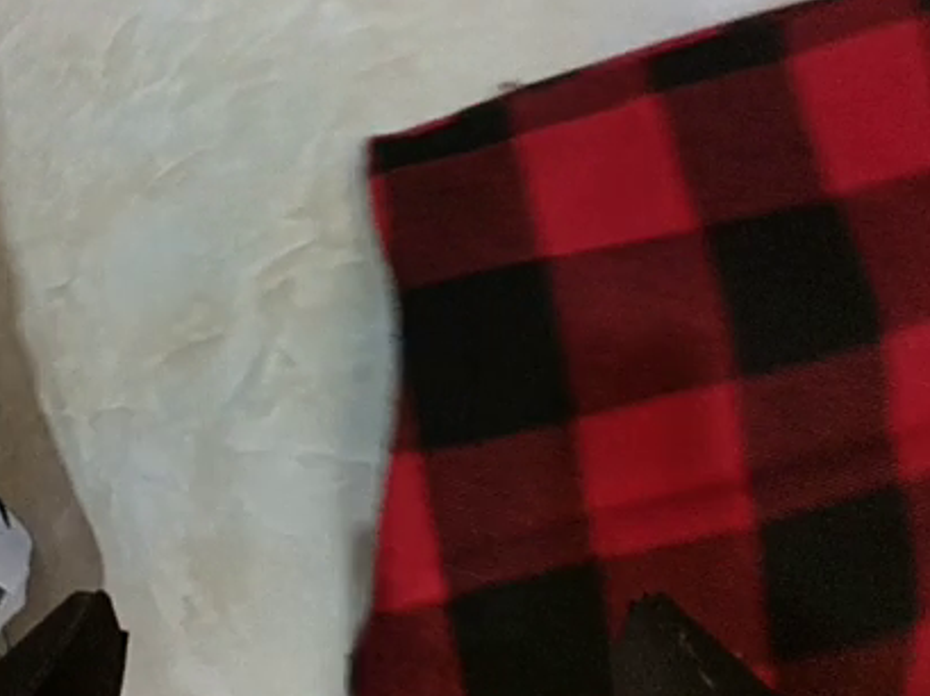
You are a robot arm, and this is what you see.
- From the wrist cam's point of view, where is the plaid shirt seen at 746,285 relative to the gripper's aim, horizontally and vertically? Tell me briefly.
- Adjust 0.09 metres right and 0.01 metres up.
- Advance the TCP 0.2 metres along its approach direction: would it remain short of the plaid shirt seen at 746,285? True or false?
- false
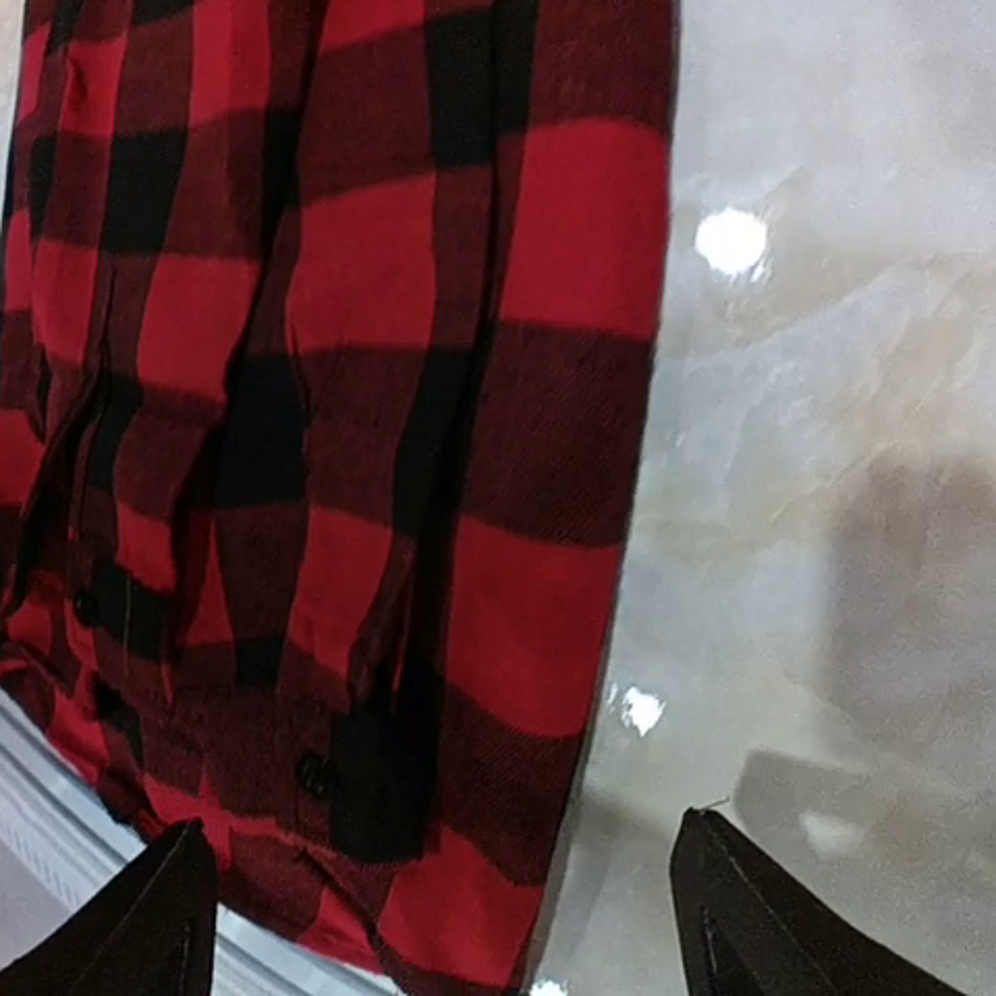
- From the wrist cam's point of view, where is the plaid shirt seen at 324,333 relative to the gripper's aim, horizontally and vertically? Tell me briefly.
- Adjust 0.03 metres left and 0.06 metres up.
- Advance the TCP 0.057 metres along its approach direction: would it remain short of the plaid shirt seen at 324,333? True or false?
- true
